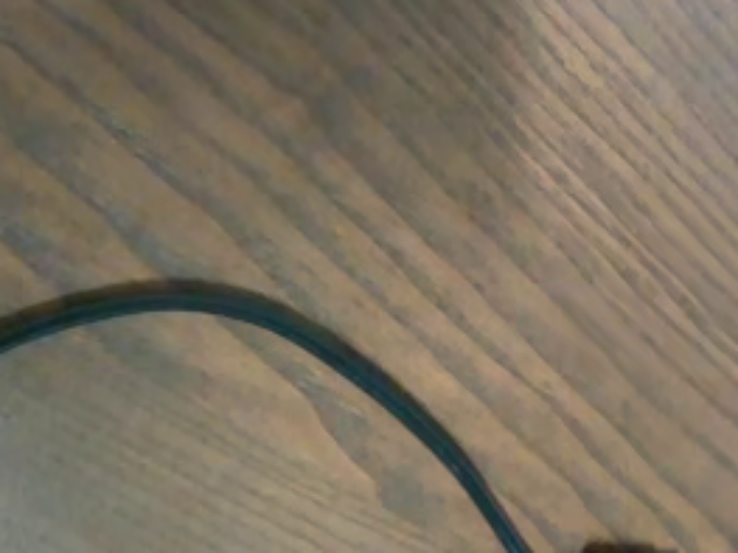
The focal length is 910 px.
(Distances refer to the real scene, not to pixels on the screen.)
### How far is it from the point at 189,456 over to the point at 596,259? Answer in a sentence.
I get 0.123 m.

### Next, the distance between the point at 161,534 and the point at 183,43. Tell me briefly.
Around 0.110 m.

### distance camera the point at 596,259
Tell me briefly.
Close to 0.259 m.

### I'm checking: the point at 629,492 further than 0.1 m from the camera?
yes

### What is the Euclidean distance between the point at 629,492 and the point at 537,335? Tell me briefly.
approx 0.062 m

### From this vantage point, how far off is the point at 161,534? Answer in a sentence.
I'd estimate 0.203 m.

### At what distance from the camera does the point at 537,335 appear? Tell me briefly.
About 0.252 m from the camera.

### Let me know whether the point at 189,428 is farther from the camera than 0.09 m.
yes

